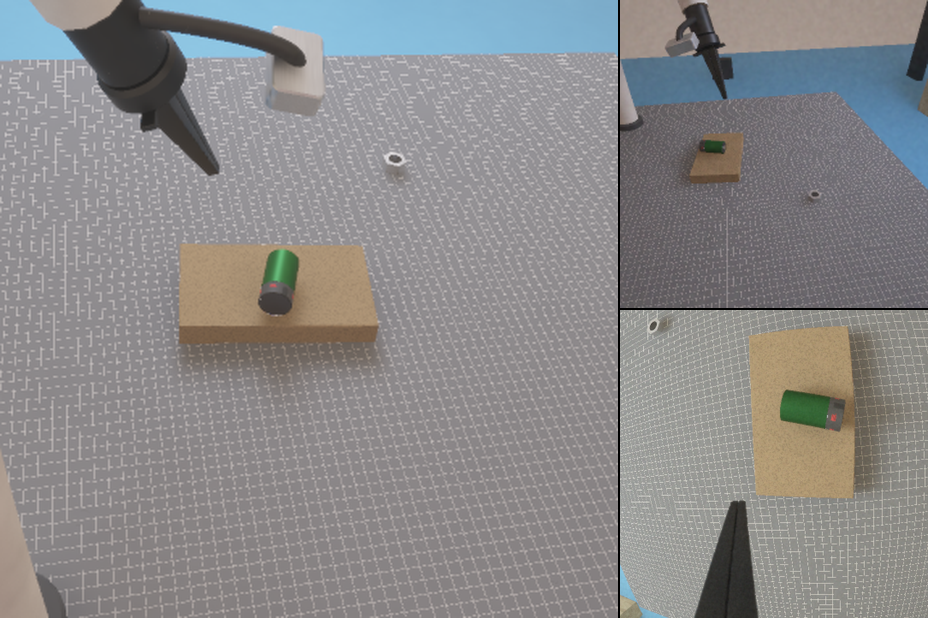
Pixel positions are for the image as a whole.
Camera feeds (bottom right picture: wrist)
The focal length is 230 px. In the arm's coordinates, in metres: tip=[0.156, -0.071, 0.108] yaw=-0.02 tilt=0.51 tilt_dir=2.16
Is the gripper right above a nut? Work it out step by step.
Nut: pixel (653, 324)
Where the gripper would land: (781, 468)
Error right in the image ≈ -0.216 m
Error up in the image ≈ 0.227 m
Image right, in the arm's axes = (cos(yaw), sin(yaw)) = (cos(-0.02), sin(-0.02)) = (1.000, -0.020)
Image up, in the arm's axes = (-sin(yaw), cos(yaw)) = (0.020, 1.000)
Move = error right × image right + error up × image up = -0.216 × (1.000, -0.020) + 0.227 × (0.020, 1.000) = (-0.211, 0.231) m
New position = tip + move = (0.156, -0.071) + (-0.211, 0.231) = (-0.055, 0.160) m
Distance to move = √((-0.211)² + 0.231²) = 0.313 m
Lined up (within 0.02 m)? 0.313 ≥ 0.02, so no
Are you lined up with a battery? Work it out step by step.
Battery: pixel (813, 410)
Where the gripper would land: (781, 468)
Error right in the image ≈ 0.039 m
Error up in the image ≈ 0.064 m
Image right, in the arm's axes = (cos(yaw), sin(yaw)) = (cos(-0.02), sin(-0.02)) = (1.000, -0.020)
Image up, in the arm's axes = (-sin(yaw), cos(yaw)) = (0.020, 1.000)
Move = error right × image right + error up × image up = 0.039 × (1.000, -0.020) + 0.064 × (0.020, 1.000) = (0.040, 0.063) m
New position = tip + move = (0.156, -0.071) + (0.040, 0.063) = (0.196, -0.008) m
Distance to move = √(0.040² + 0.063²) = 0.075 m
Lined up (within 0.02 m)? 0.075 ≥ 0.02, so no
